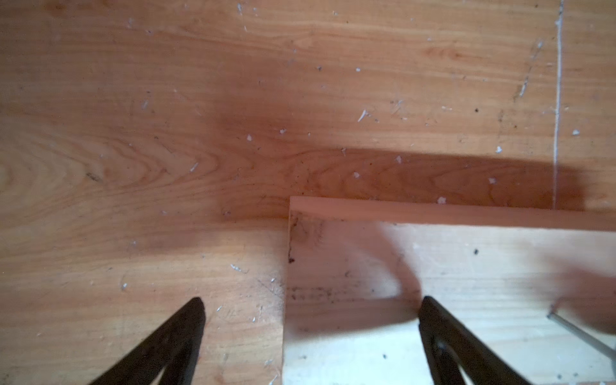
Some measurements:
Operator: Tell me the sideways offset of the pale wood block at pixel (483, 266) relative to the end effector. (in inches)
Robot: 2.9 to the right
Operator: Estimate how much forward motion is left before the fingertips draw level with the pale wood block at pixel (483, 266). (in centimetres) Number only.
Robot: 0.7
